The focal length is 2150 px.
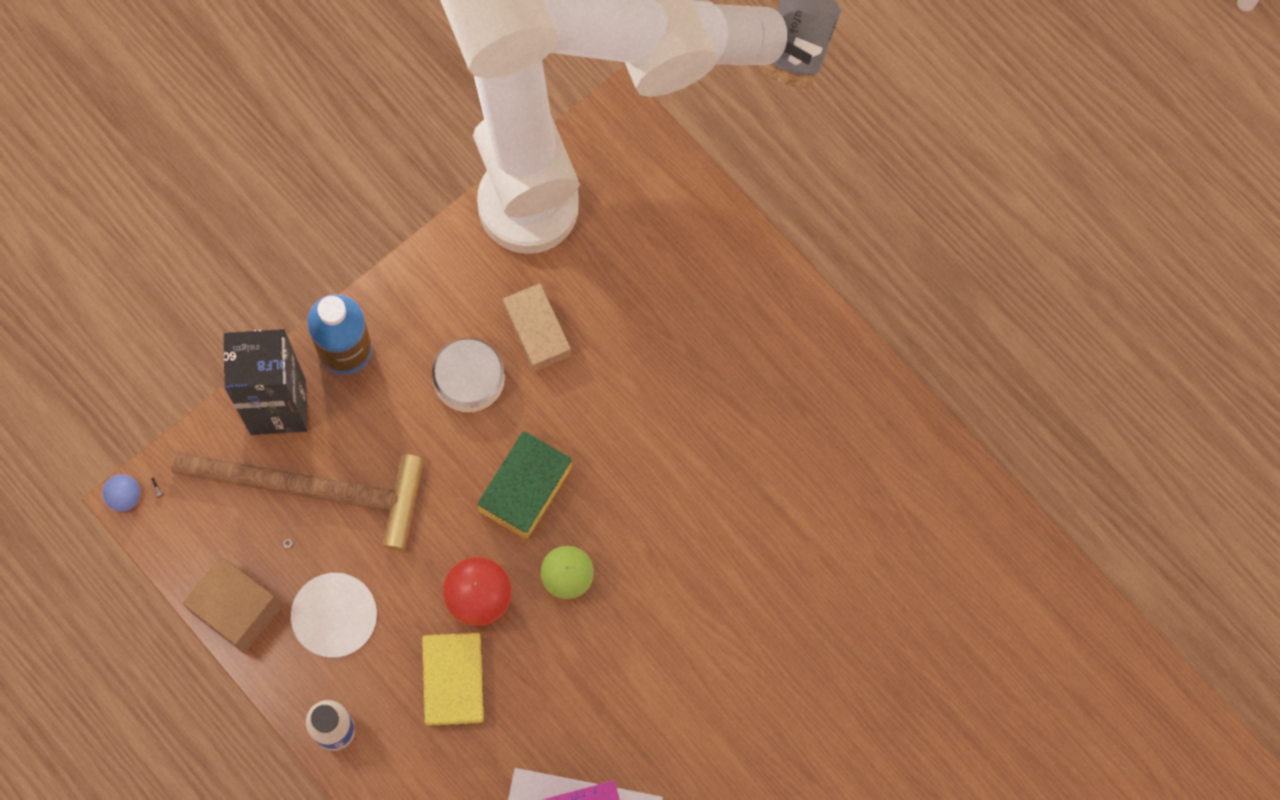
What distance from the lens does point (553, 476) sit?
2.501 meters

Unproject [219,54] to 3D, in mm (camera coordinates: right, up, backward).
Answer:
(-658, 540, -3357)

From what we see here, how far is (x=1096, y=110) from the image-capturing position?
133.18 inches

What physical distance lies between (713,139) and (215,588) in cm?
126.4

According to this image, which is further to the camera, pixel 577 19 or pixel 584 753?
pixel 584 753

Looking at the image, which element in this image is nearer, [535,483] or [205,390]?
[535,483]

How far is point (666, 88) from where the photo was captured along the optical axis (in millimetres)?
2296

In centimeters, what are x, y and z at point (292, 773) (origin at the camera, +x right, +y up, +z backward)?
(-49.6, -53.3, -306.5)

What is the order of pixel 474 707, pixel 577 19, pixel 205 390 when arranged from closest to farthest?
pixel 577 19 → pixel 474 707 → pixel 205 390

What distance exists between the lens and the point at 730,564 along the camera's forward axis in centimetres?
251.9

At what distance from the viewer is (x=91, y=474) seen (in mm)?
3171

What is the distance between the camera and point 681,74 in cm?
227.5

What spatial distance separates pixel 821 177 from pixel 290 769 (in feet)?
3.947

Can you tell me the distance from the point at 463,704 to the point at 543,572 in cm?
17.5

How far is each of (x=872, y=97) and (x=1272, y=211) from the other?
0.647 metres

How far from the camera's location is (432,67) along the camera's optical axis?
3364 mm

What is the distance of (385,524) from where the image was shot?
8.262ft

